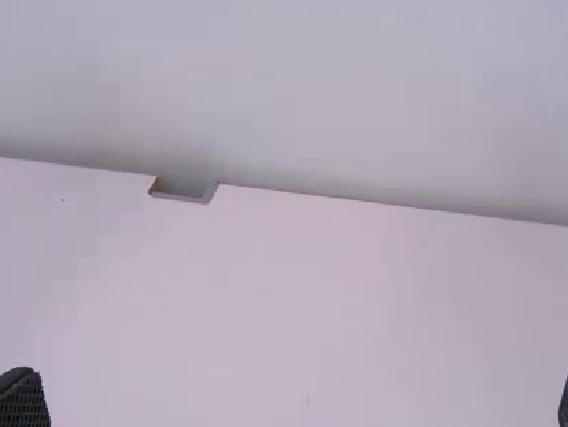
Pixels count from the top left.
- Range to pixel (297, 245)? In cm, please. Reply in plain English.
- The depth is 47.6 centimeters.
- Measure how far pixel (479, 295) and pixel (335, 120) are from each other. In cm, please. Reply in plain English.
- That's roughly 19.5 centimeters.
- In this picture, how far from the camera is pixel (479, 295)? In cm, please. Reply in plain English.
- Somewhere near 42.8 centimeters.
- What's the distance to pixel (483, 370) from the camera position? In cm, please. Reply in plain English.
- 38.0 centimeters, roughly.
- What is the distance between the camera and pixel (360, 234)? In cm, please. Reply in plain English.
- Estimated at 48.4 centimeters.
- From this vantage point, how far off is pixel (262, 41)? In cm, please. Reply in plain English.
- About 45.2 centimeters from the camera.
